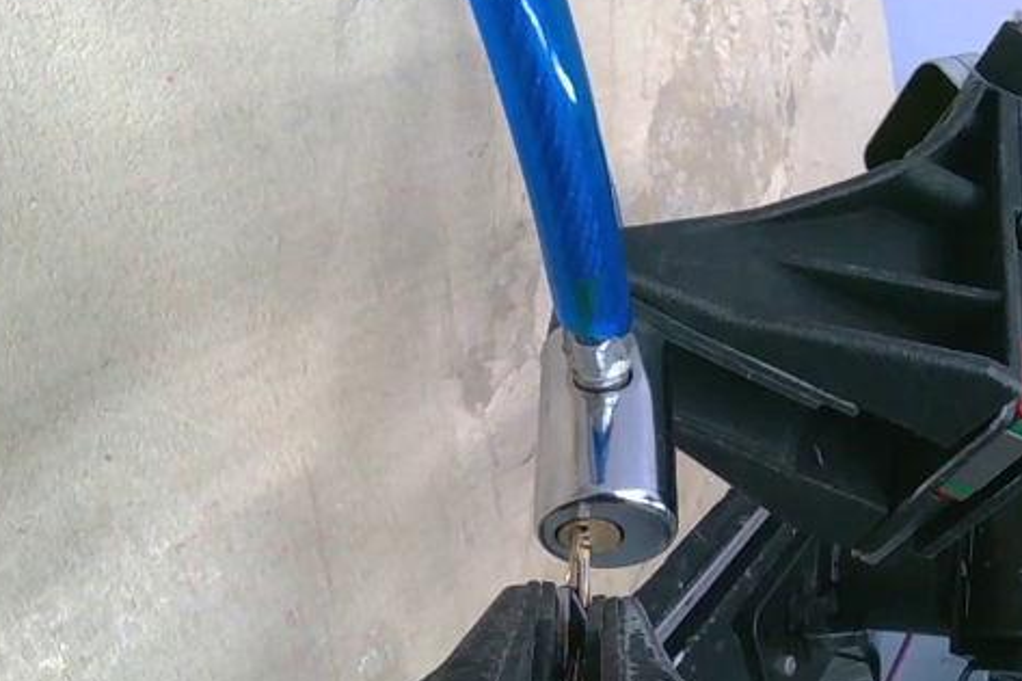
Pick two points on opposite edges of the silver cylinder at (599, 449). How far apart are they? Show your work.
True size ≈ 2.2 cm
Edges: (539, 449), (670, 449)
Size in pixels = 670 - 539 = 131 px
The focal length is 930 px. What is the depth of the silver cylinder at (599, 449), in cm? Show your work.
Distance = focal length × true size / size in pixels = 930 × 2.2 / 131 = 15.6 cm
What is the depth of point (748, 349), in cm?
17.4
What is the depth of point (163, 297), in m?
0.20
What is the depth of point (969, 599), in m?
0.42
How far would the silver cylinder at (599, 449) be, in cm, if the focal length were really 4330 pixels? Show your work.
Distance = focal length × true size / size in pixels = 4330 × 2.2 / 131 = 72.7 cm
